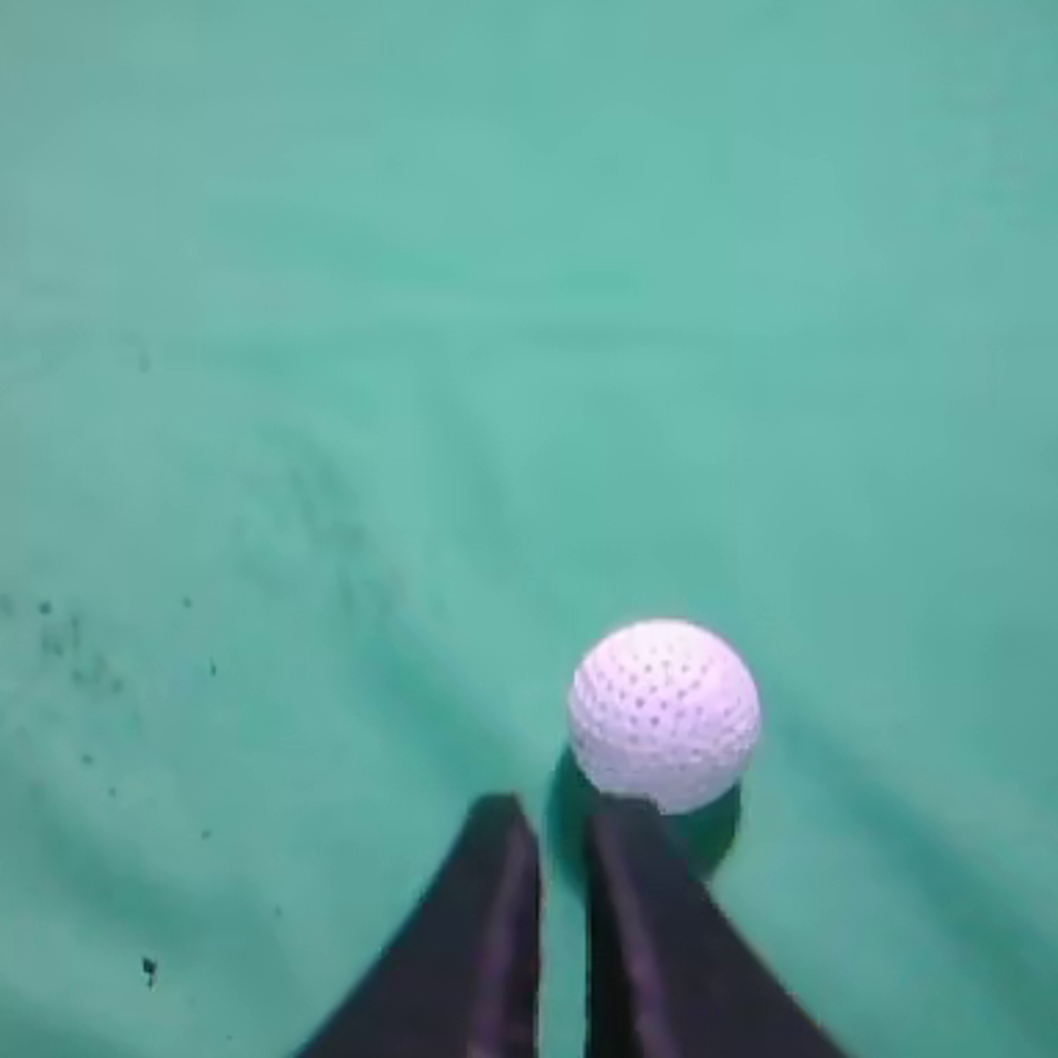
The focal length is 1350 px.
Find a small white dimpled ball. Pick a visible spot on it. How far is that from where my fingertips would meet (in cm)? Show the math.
Where the fingertips would meet: at (548, 784), depth: about 12.1 cm
Small white dimpled ball: at (664, 714), depth: about 26.9 cm
Forward = object depth - fingertip depth = 26.9 - 12.1 = 14.8 cm
Right of the fingertips: about 2.2 cm
Down from the fingertips: about 1.7 cm
Straight-line distance = sqrt(forward^2 + right^2 + down^2) = sqrt(14.8^2 + 2.2^2 + 1.7^2) = 15.1 cm
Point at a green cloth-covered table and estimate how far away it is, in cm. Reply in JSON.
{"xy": [998, 305], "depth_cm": 36.3}
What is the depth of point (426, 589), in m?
0.33
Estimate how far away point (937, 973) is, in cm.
27.6
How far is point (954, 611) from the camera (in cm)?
31.6
